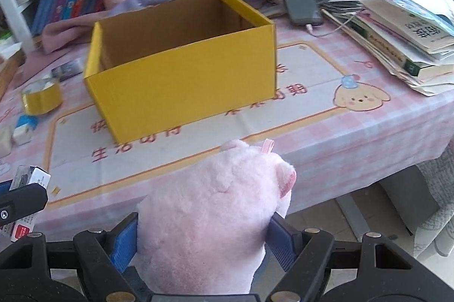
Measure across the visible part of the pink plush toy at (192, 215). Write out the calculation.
Real span ≈ 6.1 cm
Opposite edges: (138, 212), (269, 221)
Span in pixels = √((269 − 138)² + (221 − 212)²) = 131 px
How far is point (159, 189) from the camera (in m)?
0.135
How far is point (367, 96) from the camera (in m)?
0.375
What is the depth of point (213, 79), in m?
0.350
